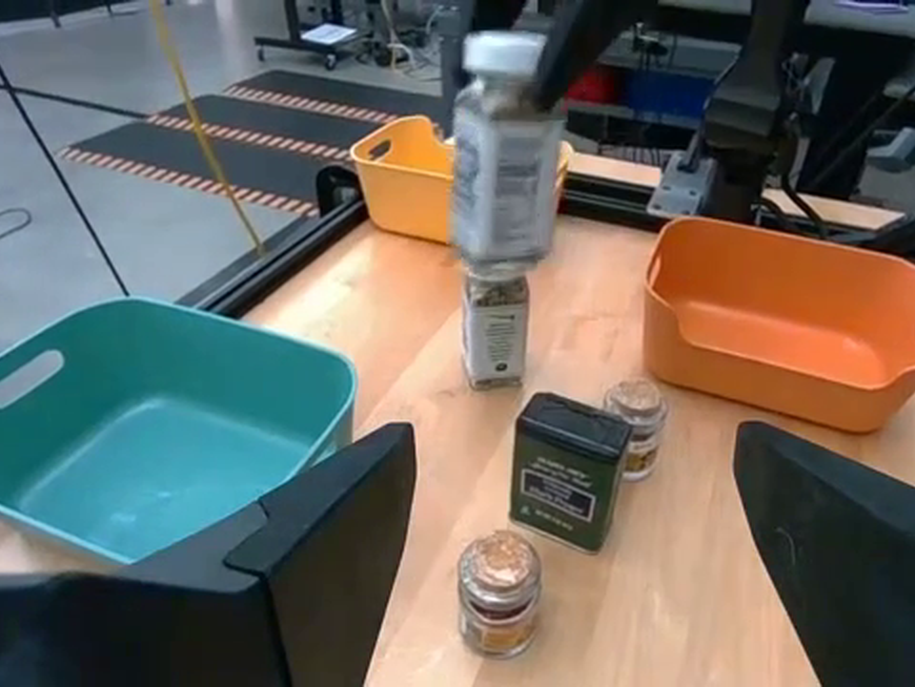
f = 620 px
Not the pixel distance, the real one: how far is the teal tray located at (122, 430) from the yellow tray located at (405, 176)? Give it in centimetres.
~31.8 centimetres
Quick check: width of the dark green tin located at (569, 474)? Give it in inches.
~2.3 inches
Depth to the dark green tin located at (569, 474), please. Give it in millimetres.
~325 millimetres
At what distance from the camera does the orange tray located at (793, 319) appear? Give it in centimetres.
~53.4 centimetres
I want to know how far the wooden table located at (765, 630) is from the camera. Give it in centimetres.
~32.2 centimetres
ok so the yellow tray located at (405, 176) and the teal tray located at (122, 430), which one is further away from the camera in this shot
the yellow tray
